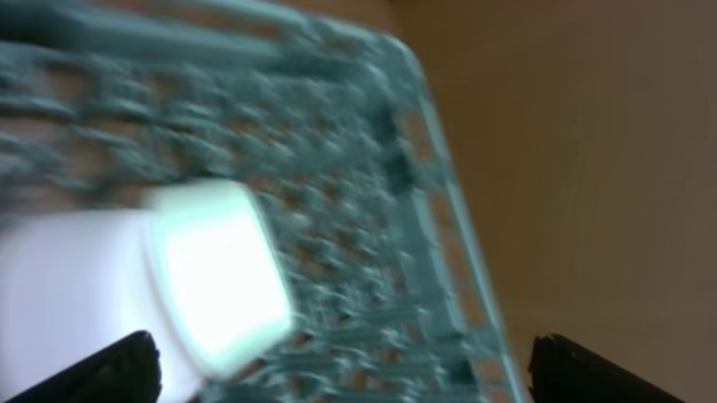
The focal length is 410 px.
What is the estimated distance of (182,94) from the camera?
0.325 metres

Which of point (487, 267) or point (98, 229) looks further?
point (487, 267)

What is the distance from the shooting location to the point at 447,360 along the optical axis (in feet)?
1.467

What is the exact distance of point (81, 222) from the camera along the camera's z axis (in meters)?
0.178

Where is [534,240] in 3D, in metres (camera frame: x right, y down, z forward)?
(0.236, 0.053, 0.558)

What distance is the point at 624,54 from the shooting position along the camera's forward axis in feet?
1.555

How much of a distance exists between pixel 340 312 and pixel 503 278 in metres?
0.310

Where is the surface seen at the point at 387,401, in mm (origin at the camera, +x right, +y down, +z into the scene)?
(27, 187, 383)

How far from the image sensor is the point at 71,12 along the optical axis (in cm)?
23.6

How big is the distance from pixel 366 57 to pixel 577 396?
0.415 m

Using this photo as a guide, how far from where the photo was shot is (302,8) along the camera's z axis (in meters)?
0.502

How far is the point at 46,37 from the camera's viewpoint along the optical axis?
247mm

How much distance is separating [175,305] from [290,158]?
0.222m

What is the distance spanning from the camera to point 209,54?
1.067ft

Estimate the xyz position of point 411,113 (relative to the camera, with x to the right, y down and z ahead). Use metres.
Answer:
(0.059, -0.098, 0.457)

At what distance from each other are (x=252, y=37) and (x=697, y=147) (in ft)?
1.527

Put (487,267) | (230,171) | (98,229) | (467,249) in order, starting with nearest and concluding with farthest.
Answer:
(98,229)
(230,171)
(467,249)
(487,267)

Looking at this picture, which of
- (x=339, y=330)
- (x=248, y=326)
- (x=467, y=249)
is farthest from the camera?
(x=467, y=249)

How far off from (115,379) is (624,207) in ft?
1.798

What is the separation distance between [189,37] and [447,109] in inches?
16.14

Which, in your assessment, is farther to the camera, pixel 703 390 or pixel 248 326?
pixel 703 390

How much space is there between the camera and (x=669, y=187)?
460 mm

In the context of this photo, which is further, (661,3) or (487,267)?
(487,267)
